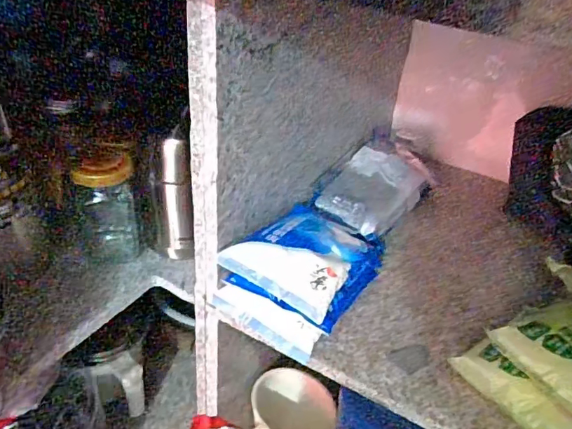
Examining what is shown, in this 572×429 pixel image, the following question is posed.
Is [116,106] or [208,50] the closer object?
[208,50]

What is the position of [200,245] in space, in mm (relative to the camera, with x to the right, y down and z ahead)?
(-88, 32, 495)

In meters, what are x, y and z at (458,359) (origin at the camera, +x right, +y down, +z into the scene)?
(0.168, 0.141, 0.467)

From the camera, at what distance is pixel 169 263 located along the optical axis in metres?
0.57

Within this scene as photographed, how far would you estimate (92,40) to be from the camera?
21.79 inches

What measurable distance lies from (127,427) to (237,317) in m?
0.40

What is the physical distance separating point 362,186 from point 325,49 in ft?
0.65

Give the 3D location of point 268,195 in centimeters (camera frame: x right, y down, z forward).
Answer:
(-1.9, -2.1, 54.5)

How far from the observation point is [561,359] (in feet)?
1.35

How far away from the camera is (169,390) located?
82.8cm

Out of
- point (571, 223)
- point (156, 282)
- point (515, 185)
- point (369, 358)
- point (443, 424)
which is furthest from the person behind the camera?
point (515, 185)

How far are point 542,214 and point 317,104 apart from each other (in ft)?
1.13

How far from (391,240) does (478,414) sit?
251 millimetres

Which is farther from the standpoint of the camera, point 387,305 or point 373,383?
point 387,305

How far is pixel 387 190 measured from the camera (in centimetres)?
64.1

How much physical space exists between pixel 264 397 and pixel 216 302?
0.29 m

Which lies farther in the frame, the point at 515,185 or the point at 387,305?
the point at 515,185

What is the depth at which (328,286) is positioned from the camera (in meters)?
0.47

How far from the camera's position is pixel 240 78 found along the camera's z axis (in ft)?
1.36

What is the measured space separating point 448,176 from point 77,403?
66.2 centimetres

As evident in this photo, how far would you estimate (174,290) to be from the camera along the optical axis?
0.55m

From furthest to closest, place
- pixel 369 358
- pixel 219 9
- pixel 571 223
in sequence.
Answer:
pixel 571 223 → pixel 369 358 → pixel 219 9

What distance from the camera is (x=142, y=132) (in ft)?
1.90
